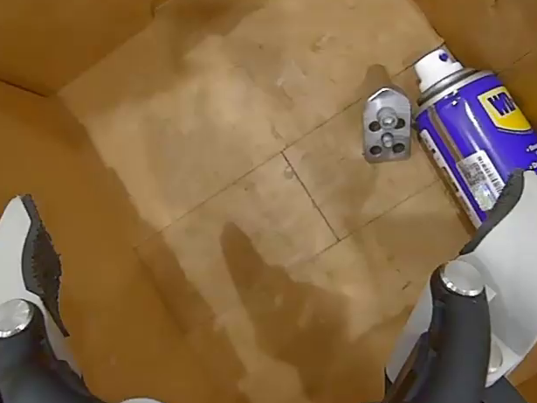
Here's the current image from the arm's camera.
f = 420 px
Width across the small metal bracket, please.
To grasp the small metal bracket, the gripper must open about 2.5 cm.

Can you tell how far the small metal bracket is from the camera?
The estimated depth of the small metal bracket from the camera is 21.6 cm.

